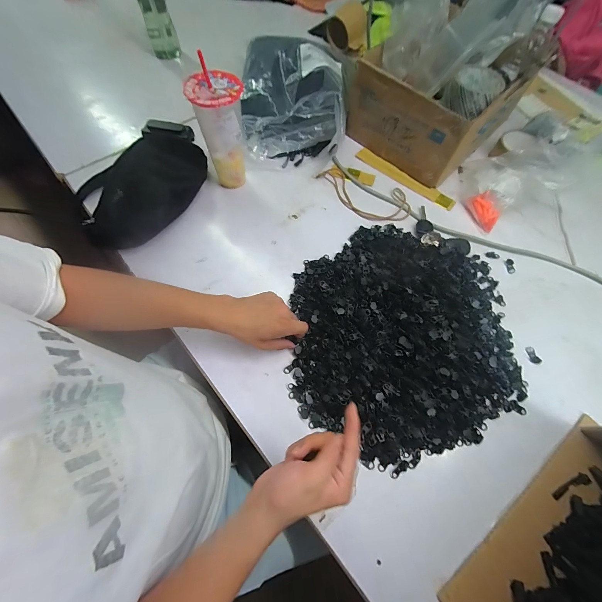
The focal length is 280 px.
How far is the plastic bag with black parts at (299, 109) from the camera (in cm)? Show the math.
Edge pixels: (294, 37), (294, 166)
Actual size ≈ 28.1 cm
Size in the image = 166 − 37 = 129 px
Depth = focal length × actual size ÷ size in the image = 280 × 28.1 ÷ 129 = 61.0 cm
